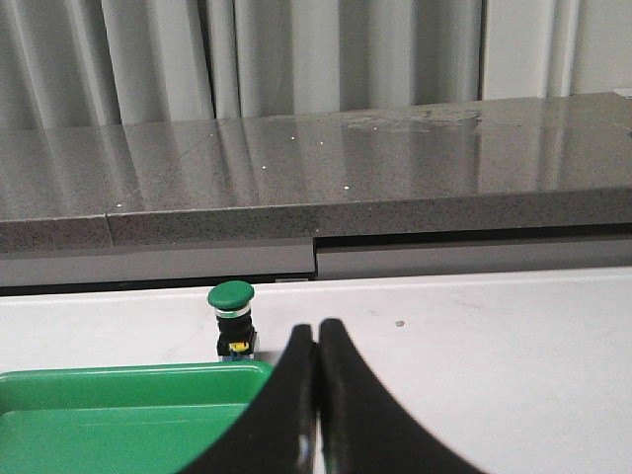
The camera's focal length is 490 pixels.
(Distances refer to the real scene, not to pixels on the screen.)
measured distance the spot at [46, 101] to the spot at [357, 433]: 127.5 cm.
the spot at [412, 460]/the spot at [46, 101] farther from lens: The spot at [46, 101].
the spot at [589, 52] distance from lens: 102.3 cm.
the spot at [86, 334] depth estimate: 50.3 cm.
